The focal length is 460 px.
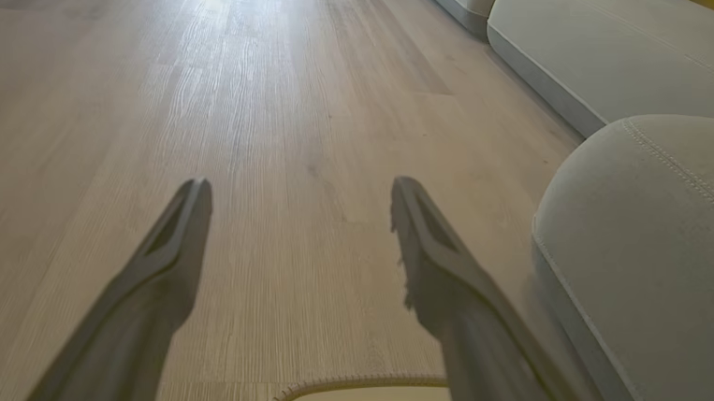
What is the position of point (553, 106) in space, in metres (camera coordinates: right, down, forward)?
(0.561, -0.273, 1.341)

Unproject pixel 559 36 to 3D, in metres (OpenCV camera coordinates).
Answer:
(0.575, -0.467, 1.304)

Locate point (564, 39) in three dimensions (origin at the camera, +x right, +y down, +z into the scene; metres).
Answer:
(0.580, -0.451, 1.282)

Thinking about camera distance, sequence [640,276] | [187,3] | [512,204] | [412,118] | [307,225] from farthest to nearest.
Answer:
[187,3] → [412,118] → [512,204] → [307,225] → [640,276]

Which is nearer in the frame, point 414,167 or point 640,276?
point 640,276

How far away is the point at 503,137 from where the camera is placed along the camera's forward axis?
3.996 ft

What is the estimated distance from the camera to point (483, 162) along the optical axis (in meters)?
1.102

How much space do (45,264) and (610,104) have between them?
3.964 feet

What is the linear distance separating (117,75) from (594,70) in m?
1.205

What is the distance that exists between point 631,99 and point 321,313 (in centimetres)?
86.7

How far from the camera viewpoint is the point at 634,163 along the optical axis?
0.587m

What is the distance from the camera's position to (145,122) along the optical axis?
93.6cm

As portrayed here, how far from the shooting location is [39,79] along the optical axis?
977 millimetres

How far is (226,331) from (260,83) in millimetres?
745

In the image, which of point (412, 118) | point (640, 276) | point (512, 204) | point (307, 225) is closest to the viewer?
point (640, 276)

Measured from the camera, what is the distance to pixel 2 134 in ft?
2.670

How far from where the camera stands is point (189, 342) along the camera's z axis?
0.603m

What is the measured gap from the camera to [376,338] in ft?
2.221

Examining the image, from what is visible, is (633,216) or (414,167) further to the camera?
(414,167)

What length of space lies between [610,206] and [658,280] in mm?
105

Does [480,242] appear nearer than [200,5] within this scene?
Yes

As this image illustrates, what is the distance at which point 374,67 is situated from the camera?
55.63 inches

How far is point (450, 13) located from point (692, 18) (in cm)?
101.9
